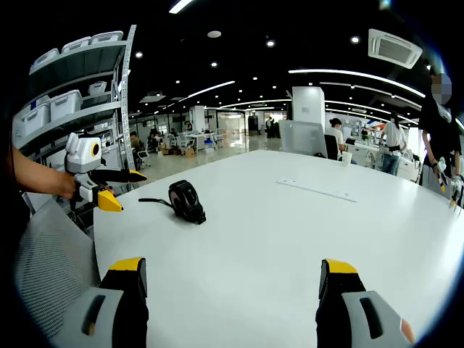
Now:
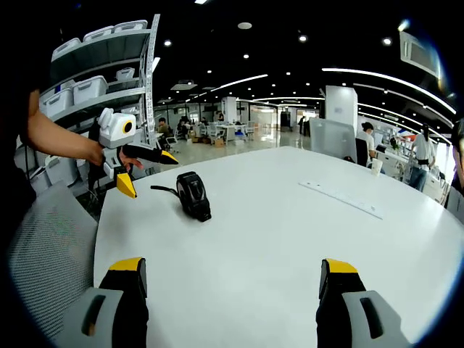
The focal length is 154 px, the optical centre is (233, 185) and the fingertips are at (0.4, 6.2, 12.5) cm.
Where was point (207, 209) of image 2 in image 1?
[201, 212]
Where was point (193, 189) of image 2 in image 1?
[187, 196]
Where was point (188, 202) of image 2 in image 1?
[183, 208]
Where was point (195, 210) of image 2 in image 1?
[191, 214]
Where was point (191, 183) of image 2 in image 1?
[185, 190]
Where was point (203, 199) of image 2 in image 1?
[196, 204]
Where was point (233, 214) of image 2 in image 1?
[225, 215]
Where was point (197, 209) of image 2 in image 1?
[193, 214]
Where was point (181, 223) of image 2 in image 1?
[177, 228]
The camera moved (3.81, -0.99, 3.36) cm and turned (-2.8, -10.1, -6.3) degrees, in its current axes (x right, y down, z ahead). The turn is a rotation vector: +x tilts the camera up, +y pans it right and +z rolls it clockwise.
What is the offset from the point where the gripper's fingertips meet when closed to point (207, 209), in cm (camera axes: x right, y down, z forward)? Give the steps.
Match in image 1: (201, 212)
Lens distortion: small
With the camera's turn undone = (201, 212) rotated by (2.8, 10.1, 6.3) degrees = (226, 202)
Parallax in x = 226 - 207 = 19 px
Pixels from centre = 226 - 233 = -7 px
Depth = (focal length * move right - pixels from centre * move ahead) / parallax = (154 * 3.81 - (-7) * 3.36) / 19 = (586.74 - (-23.52)) / 19 = 610.26 / 19 = 32.1 cm
Right of the camera ≈ -5.7 cm
Down from the camera ≈ 5.1 cm
Offset = (right, down, depth) - fingertips = (-5.7, 5.1, 32.1) - (0.4, 6.2, 12.5) = (-6.1, -1.1, 19.6) cm
If I closed now, would that point be between the fingertips? no
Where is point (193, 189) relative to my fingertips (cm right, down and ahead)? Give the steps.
Match in image 1: (187, 196)
Lens distortion: small
With the camera's turn undone = (187, 196) rotated by (2.8, 10.1, 6.3) degrees = (215, 185)
Parallax in x = 215 - 193 = 22 px
Pixels from centre = 215 - 233 = -18 px
Depth = (focal length * move right - pixels from centre * move ahead) / parallax = (154 * 3.81 - (-18) * 3.36) / 22 = (586.74 - (-60.48)) / 22 = 647.22 / 22 = 29.4 cm
Right of the camera ≈ -8.0 cm
Down from the camera ≈ 0.8 cm
Offset = (right, down, depth) - fingertips = (-8.0, 0.8, 29.4) - (0.4, 6.2, 12.5) = (-8.4, -5.4, 16.9) cm
If I closed now, would that point be between the fingertips? no
